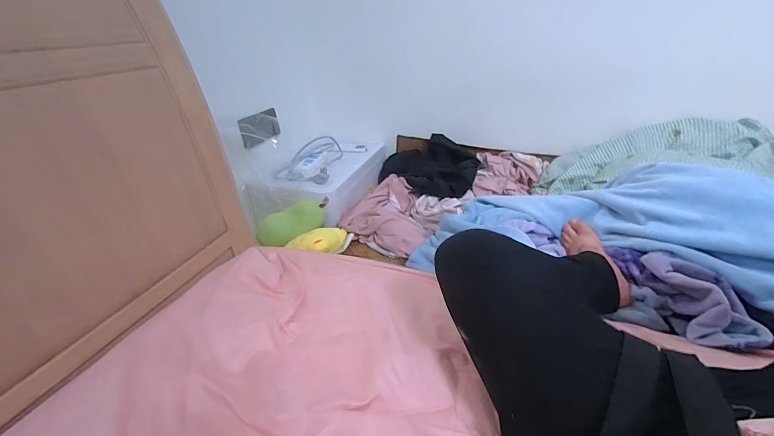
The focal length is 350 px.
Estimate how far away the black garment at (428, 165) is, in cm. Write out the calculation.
Opposite edges: (382, 166), (479, 165)
Real size ~ 29.9 cm
Size in pixels = sqrt((479 - 382)**2 + (166 - 165)**2) = 97 px
Distance from the camera = focal length * real size / size in pixels = 350 * 29.9 / 97 = 107.9 cm
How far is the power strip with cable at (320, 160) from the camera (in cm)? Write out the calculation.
Opposite edges: (274, 177), (367, 147)
Real size ~ 29.6 cm
Size in pixels = sqrt((367 - 274)**2 + (177 - 147)**2) = 98 px
Distance from the camera = focal length * real size / size in pixels = 350 * 29.6 / 98 = 105.7 cm
